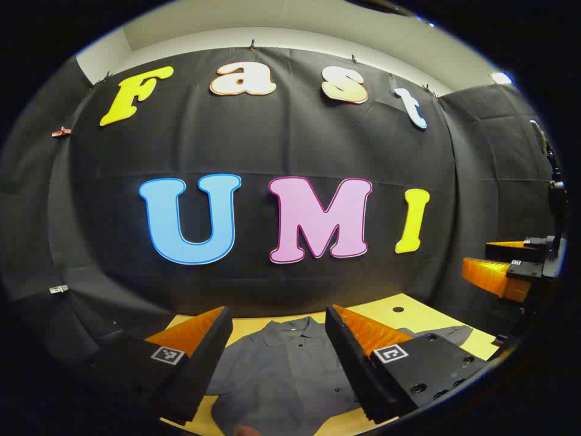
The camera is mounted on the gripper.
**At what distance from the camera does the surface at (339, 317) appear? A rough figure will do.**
12 cm.

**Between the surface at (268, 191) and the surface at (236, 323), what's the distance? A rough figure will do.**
59 cm

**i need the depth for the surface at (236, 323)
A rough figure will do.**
I'd estimate 65 cm.

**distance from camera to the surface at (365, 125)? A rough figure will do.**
Somewhere near 61 cm.

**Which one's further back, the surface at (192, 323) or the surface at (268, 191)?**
Farther: the surface at (268, 191)

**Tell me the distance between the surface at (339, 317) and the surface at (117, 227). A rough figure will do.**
Looks like 73 cm.

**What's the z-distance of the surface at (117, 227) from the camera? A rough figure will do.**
Its depth is about 48 cm.

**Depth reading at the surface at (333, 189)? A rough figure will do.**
The depth is 61 cm.

